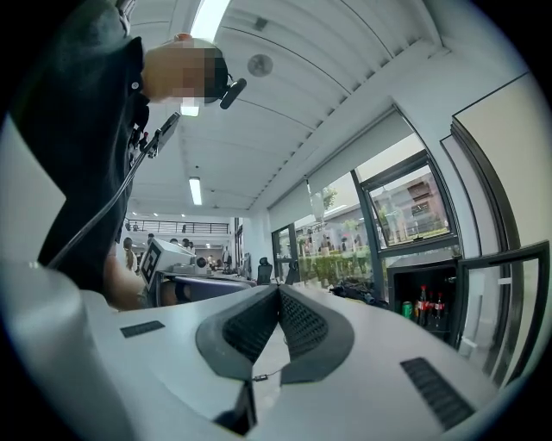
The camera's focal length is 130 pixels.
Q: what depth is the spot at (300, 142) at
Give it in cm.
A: approximately 188.3 cm
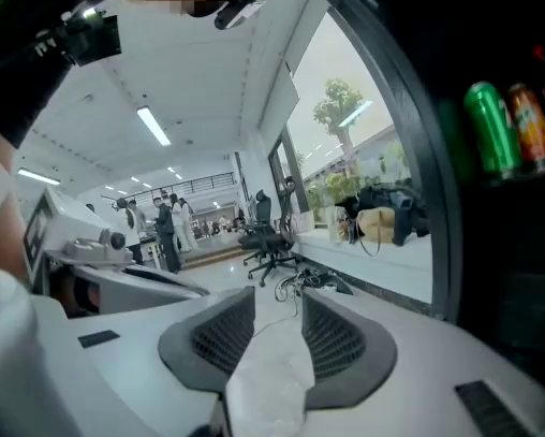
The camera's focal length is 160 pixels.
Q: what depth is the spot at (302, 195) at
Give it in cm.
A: approximately 216.4 cm
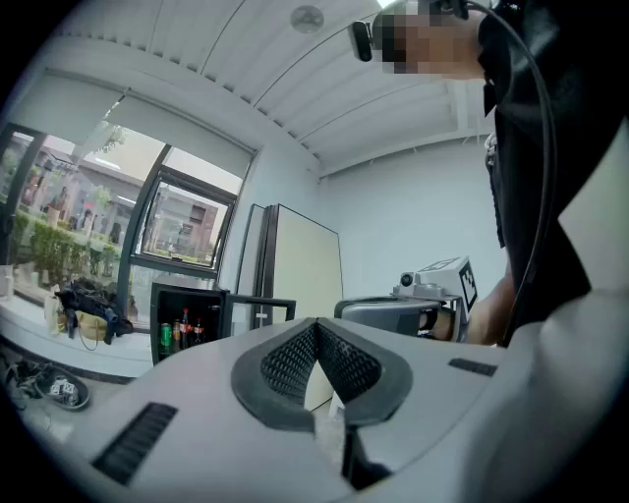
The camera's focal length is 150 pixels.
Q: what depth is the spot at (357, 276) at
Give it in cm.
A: approximately 151.2 cm
